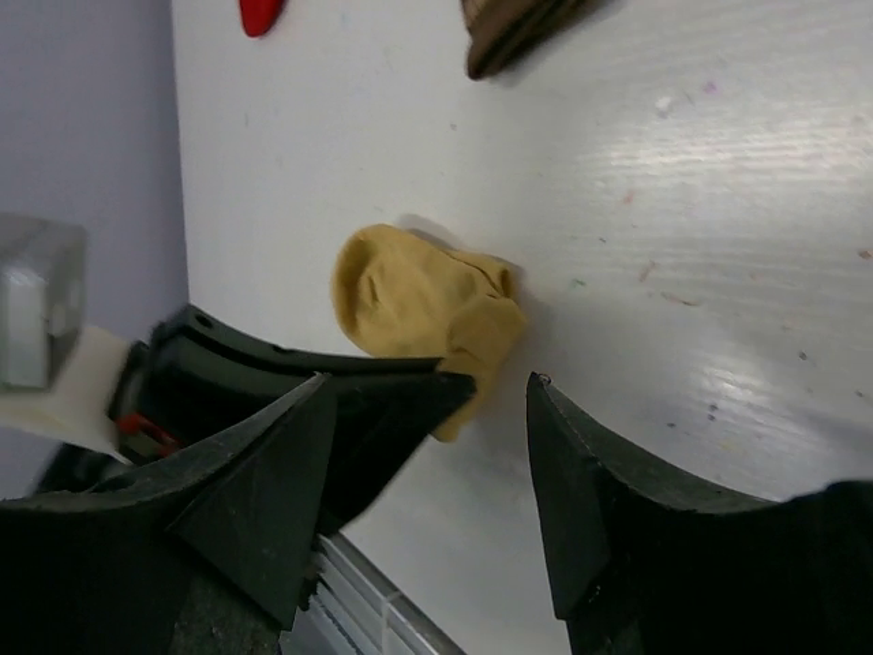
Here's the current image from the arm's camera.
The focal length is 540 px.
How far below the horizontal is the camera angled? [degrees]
37 deg.
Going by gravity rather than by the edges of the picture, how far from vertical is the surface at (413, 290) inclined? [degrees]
85 deg.
